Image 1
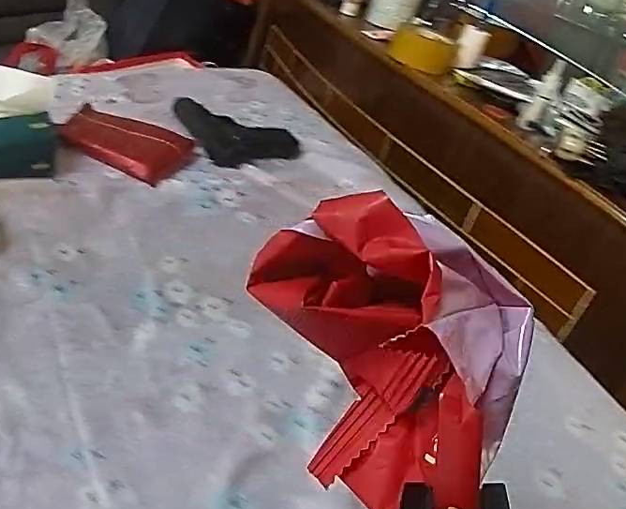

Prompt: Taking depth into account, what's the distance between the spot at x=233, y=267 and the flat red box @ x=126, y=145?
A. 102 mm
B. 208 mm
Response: B

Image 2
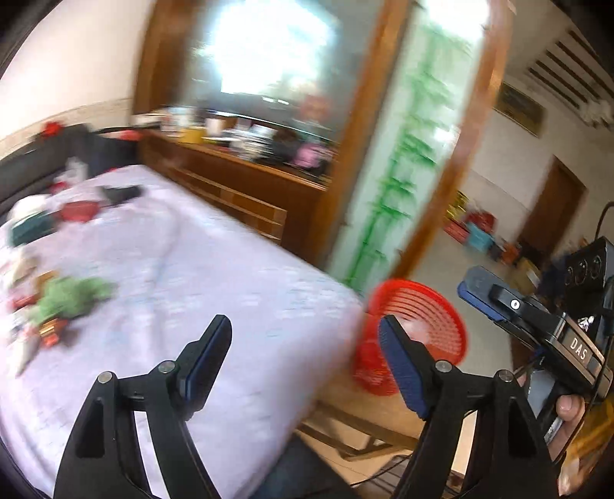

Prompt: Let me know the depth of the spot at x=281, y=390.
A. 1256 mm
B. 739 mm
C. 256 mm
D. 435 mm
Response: C

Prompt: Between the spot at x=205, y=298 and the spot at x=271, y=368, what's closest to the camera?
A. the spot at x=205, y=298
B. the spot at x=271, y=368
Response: B

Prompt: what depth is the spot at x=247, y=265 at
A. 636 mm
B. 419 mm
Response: B

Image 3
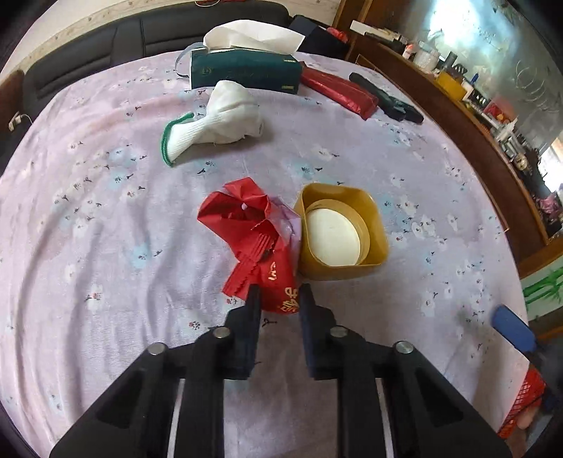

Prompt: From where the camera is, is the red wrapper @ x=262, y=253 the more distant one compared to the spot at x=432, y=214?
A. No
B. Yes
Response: A

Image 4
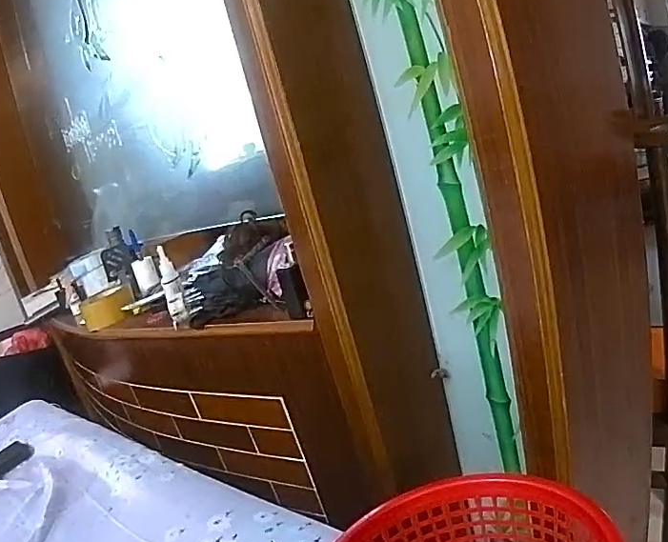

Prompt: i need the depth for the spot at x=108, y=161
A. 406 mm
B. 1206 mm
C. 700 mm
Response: B

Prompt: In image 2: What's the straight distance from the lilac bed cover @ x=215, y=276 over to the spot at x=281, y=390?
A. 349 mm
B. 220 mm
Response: B

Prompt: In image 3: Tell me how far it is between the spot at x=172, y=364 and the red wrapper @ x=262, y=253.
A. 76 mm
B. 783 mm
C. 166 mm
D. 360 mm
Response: A

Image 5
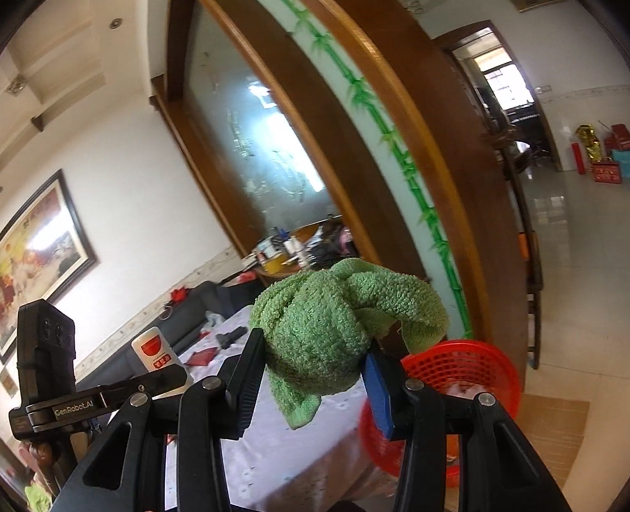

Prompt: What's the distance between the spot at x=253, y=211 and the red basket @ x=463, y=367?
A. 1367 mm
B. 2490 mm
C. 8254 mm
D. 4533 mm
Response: A

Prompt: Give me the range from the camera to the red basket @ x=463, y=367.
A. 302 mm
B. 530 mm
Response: A

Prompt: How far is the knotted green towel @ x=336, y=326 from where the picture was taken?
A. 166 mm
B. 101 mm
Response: B

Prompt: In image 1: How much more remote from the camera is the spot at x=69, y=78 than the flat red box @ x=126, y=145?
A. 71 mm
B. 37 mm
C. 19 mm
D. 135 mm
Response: D

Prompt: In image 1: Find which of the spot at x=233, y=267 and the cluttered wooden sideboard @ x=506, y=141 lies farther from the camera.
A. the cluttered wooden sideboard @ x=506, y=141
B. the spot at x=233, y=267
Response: A

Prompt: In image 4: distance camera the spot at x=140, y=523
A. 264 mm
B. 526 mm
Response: B

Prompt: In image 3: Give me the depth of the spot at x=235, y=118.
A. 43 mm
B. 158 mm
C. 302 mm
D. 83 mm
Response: B

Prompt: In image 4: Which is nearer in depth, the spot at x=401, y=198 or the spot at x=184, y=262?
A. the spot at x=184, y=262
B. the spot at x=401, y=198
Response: B

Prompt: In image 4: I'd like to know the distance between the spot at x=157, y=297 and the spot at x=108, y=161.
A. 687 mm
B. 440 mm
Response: B

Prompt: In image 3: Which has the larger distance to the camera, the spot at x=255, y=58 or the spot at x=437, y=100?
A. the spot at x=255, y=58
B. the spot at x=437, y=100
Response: B

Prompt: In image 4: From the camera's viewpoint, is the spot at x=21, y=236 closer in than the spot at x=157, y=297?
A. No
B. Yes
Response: A

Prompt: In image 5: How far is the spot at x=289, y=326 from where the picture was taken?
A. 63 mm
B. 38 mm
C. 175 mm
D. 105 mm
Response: D

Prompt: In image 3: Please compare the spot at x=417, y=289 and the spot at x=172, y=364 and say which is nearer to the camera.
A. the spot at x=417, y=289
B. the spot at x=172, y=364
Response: B

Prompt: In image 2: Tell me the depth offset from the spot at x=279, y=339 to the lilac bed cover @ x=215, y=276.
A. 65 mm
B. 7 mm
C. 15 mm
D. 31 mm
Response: A

